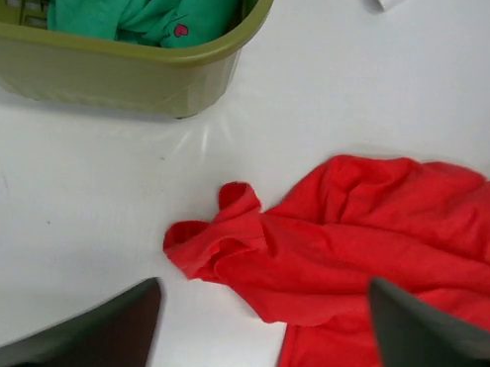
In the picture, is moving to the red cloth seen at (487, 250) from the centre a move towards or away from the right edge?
Towards.
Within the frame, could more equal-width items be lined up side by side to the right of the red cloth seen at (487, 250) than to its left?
No.
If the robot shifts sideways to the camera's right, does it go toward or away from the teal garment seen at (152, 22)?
Away from.
